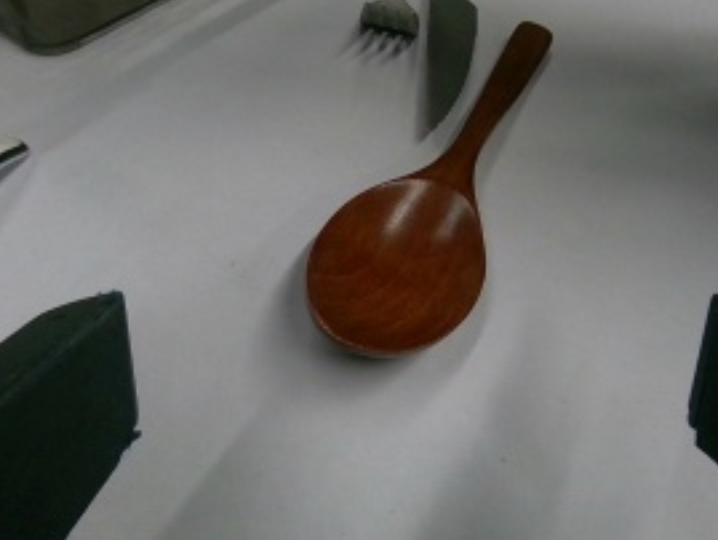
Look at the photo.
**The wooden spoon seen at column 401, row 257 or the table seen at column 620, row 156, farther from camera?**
table

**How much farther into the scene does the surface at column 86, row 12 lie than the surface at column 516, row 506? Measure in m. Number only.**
0.069

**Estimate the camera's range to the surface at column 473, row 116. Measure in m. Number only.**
0.193

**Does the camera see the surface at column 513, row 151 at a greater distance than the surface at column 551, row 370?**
Yes.

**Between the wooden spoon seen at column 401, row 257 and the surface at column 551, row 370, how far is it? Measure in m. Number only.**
0.048

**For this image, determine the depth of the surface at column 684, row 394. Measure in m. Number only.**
0.148

